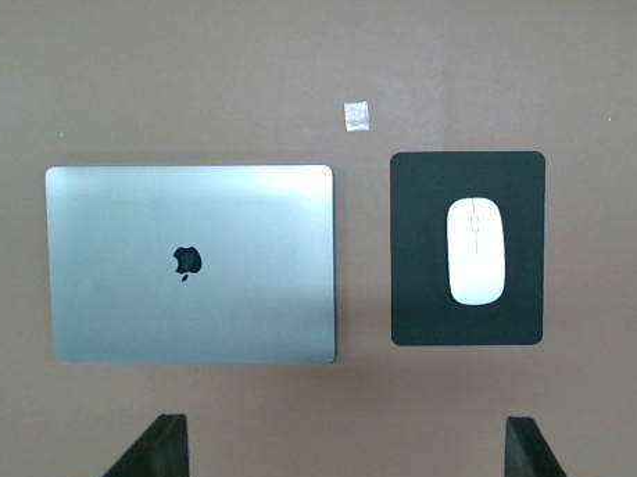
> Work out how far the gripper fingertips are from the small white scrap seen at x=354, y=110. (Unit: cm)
43.7
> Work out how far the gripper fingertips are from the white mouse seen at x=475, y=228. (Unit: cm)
42.2
